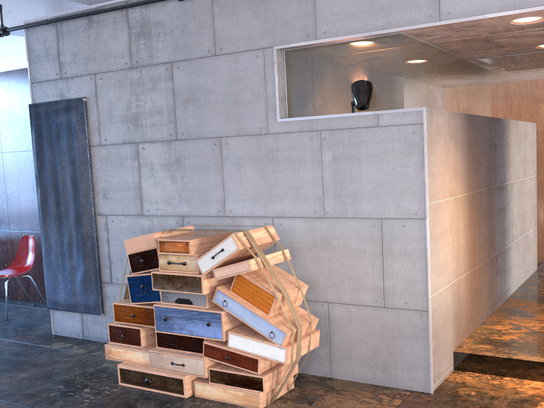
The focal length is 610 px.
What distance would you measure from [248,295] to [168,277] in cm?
70

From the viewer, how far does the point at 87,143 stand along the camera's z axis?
632 cm

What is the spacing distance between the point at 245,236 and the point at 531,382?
2492 millimetres

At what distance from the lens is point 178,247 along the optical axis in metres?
4.74

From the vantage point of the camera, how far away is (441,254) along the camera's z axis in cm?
467

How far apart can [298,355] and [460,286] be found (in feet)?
5.31

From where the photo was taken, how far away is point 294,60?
16.5 ft

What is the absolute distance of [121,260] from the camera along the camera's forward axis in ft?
20.5

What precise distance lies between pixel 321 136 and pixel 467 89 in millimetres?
1948

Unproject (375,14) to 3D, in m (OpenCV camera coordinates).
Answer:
(0.76, -1.40, 4.49)

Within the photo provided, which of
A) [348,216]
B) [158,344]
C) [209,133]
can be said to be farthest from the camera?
[209,133]

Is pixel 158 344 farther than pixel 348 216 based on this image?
Yes

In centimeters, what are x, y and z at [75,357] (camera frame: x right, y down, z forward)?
(-189, 148, 606)

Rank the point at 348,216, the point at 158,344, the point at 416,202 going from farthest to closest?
the point at 158,344
the point at 348,216
the point at 416,202

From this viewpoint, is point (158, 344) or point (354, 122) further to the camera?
point (158, 344)

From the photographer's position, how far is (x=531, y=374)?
459 cm

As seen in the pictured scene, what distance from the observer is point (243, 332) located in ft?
15.0

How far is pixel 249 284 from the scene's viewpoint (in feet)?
14.8

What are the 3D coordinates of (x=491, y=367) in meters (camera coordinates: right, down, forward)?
(1.77, 1.32, 4.76)

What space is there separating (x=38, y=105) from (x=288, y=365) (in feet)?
13.0

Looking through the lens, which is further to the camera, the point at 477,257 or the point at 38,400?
the point at 477,257

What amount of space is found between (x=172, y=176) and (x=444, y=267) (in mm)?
2617

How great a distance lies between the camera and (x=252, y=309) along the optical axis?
4463 mm
